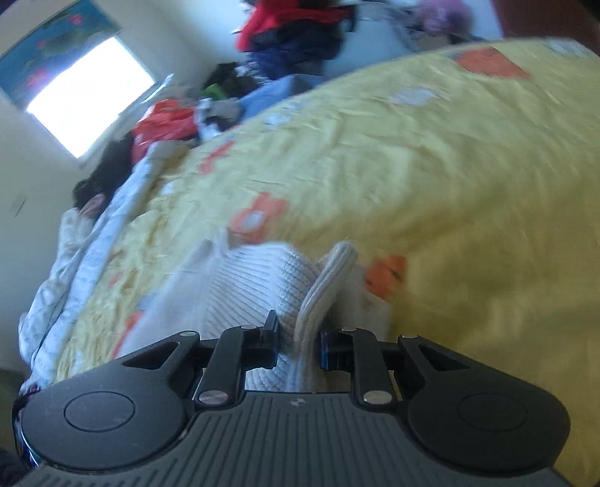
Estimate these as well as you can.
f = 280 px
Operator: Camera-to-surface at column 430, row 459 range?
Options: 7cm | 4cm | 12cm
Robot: 4cm
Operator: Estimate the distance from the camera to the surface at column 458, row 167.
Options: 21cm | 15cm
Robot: 21cm
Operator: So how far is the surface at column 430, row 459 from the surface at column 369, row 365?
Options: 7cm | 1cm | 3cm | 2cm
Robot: 3cm
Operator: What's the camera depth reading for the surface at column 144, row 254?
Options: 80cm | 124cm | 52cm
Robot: 52cm
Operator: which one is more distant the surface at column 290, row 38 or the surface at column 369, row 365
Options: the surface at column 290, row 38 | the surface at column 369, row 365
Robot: the surface at column 290, row 38
